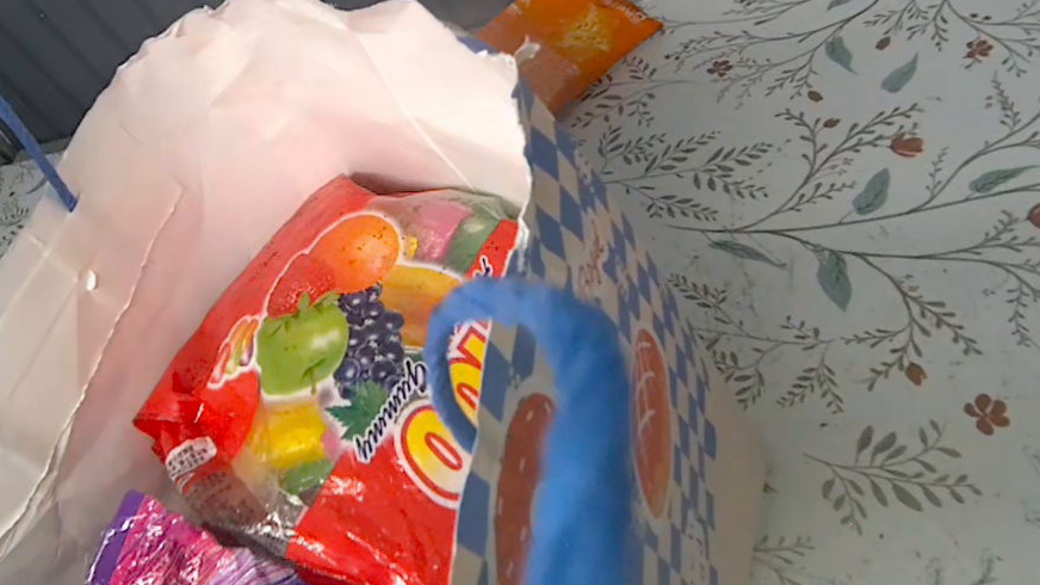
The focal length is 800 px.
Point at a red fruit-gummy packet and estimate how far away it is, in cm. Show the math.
Location: (293, 426)
Edge pixels: (281, 556), (356, 184)
Apparent size = sqrt((356 - 281)^2 + (556 - 184)^2) = 379 px
Actual size ≈ 12.4 cm
Distance = focal length * actual size / apparent size = 800 * 12.4 / 379 = 26.2 cm
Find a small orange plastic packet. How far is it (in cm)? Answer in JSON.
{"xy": [564, 29], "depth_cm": 57.9}
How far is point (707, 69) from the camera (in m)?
0.543
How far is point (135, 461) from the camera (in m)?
0.288
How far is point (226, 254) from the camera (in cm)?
31.6
